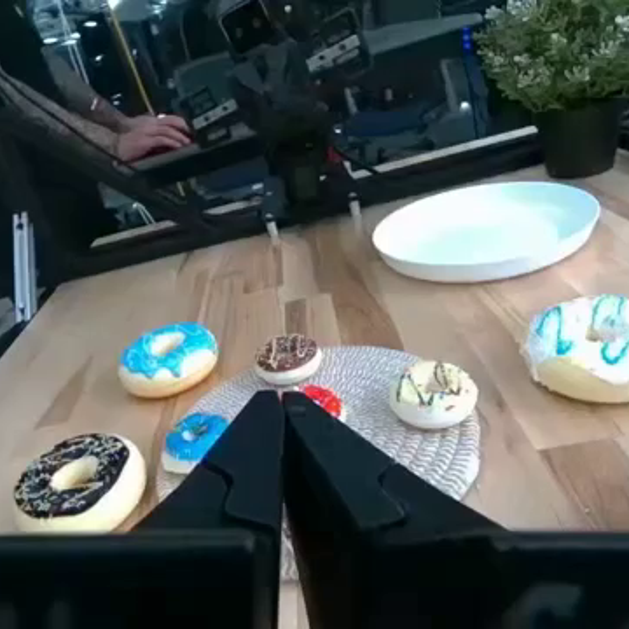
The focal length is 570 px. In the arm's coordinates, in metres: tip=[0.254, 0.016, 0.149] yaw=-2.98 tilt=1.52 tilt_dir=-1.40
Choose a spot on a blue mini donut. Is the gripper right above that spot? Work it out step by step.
Blue mini donut: at (193, 437)
Where the gripper would land: below the image
Error right in the image ≈ -0.073 m
Error up in the image ≈ 0.196 m
Image right, in the arm's axes = (cos(yaw), sin(yaw)) = (cos(-2.98), sin(-2.98)) = (-0.987, -0.161)
Image up, in the arm's axes = (-sin(yaw), cos(yaw)) = (0.161, -0.987)
Move = error right × image right + error up × image up = -0.073 × (-0.987, -0.161) + 0.196 × (0.161, -0.987) = (0.104, -0.182) m
New position = tip + move = (0.254, 0.016) + (0.104, -0.182) = (0.358, -0.166) m
Distance to move = √(0.104² + (-0.182)²) = 0.210 m
Lined up (within 0.02 m)? 0.210 ≥ 0.02, so no
